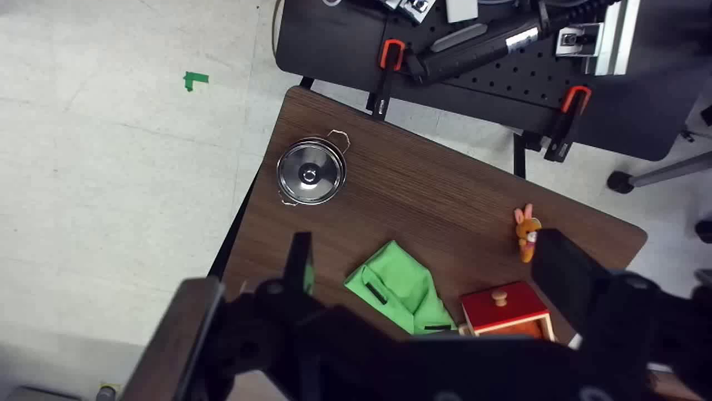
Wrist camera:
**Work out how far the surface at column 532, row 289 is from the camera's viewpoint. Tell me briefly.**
I'd say 2.1 feet.

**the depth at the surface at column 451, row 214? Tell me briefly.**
Estimated at 2.1 feet.

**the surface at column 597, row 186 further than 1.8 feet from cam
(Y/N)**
Y

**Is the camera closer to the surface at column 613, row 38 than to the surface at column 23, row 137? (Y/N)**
Y

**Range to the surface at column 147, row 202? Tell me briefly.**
4.8 feet.

